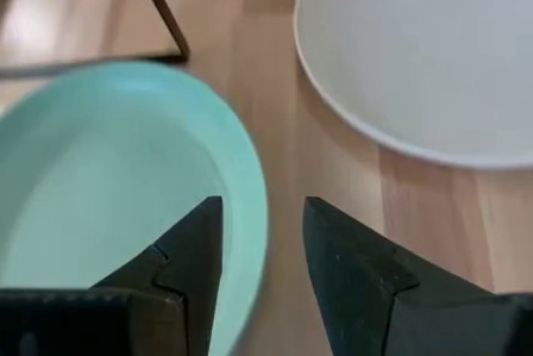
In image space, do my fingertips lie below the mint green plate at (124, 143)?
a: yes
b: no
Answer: a
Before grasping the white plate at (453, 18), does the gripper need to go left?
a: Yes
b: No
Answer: b
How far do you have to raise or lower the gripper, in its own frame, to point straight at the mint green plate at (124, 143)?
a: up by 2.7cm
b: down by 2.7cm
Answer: b
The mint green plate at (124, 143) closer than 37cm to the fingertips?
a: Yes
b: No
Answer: a
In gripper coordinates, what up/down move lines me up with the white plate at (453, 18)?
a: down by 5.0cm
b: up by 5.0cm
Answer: b
